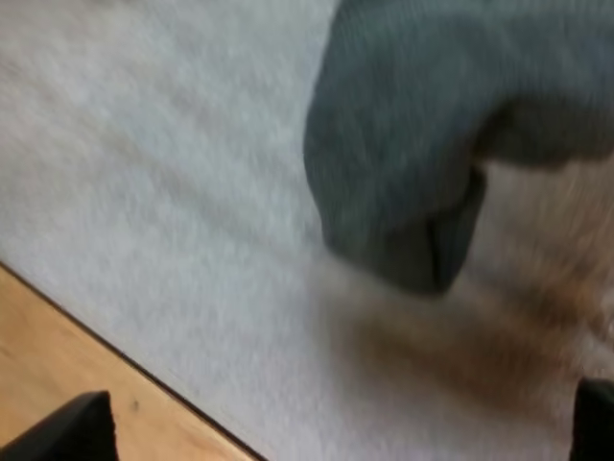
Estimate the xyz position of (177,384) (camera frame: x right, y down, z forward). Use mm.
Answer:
(-79, 84, 339)

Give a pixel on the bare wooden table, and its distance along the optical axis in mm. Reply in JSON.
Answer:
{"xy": [86, 370], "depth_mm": 349}

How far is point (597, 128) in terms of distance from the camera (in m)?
0.295

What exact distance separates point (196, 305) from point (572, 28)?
0.250m

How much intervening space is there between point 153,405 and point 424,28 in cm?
25.8

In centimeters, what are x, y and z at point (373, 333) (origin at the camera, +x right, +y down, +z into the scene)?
(3.3, 5.2, 32.1)

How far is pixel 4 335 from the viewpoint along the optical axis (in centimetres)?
36.0

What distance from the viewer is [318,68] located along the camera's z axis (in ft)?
1.104

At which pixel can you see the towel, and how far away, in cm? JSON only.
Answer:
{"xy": [423, 144], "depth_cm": 28.5}

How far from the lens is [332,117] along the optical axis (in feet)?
1.014

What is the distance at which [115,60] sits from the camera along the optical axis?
0.361m

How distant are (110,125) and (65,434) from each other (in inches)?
12.08

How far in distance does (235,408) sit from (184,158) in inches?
5.84

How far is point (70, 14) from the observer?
0.369 meters

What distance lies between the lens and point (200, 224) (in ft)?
1.127

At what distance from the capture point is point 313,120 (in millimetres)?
318
